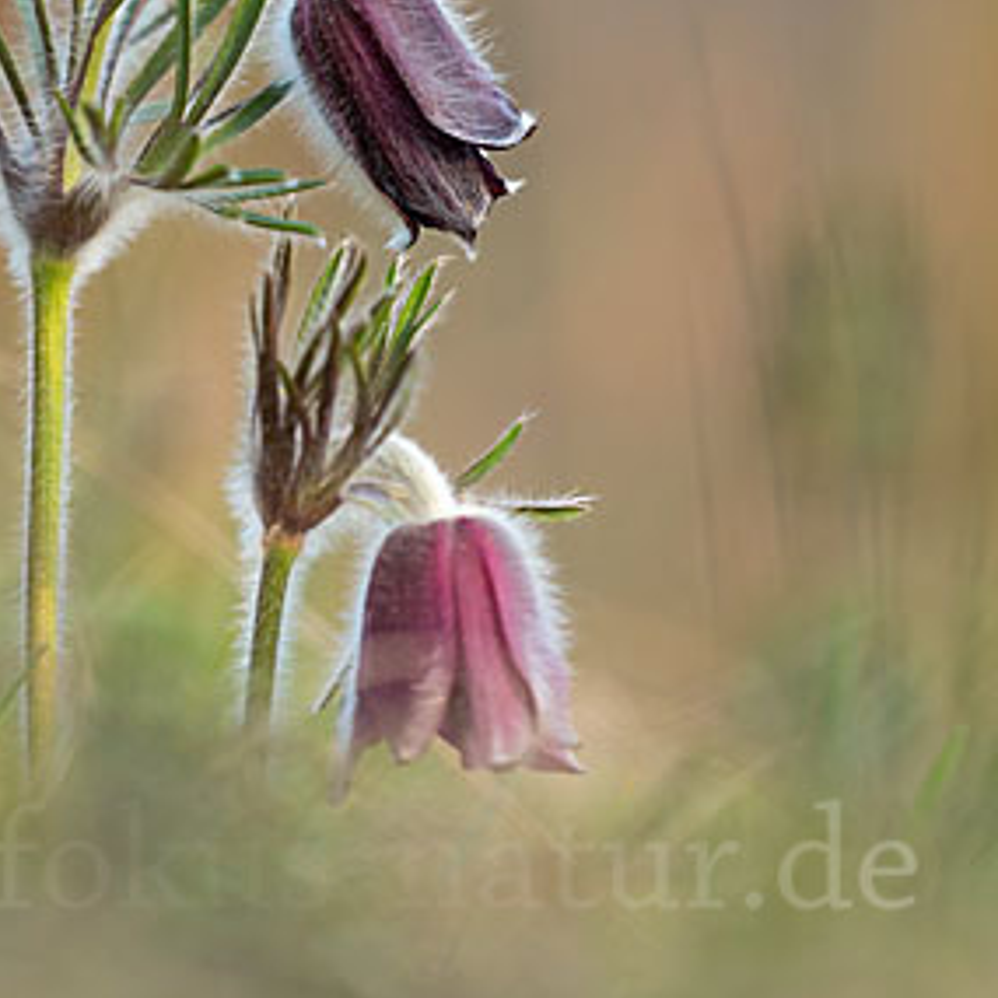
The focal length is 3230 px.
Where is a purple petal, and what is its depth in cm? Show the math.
Pixel: (386, 120)
Edges: (295, 1), (474, 236)
Span in pixels = sqrt((474 - 295)^2 + (236 - 1)^2) = 295 px
Actual span: about 2.7 cm
Distance from the camera = focal length * actual span / span in pixels = 3230 * 2.7 / 295 = 29.6 cm
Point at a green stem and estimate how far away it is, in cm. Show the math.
Pixel: (47, 509)
Edges: (40, 782), (54, 257)
Span in pixels = sqrt((54 - 40)^2 + (782 - 257)^2) = 525 px
Actual span: about 4.9 cm
Distance from the camera = focal length * actual span / span in pixels = 3230 * 4.9 / 525 = 30.1 cm
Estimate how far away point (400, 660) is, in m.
0.29
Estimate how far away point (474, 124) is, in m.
0.30
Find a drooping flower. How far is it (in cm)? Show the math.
Pixel: (460, 635)
Edges: (414, 446), (488, 768)
Span in pixels = sqrt((488 - 414)^2 + (768 - 446)^2) = 330 px
Actual span: about 3.1 cm
Distance from the camera = focal length * actual span / span in pixels = 3230 * 3.1 / 330 = 30.3 cm
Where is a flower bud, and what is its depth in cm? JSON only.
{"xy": [404, 92], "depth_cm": 29.7}
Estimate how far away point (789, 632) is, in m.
0.38
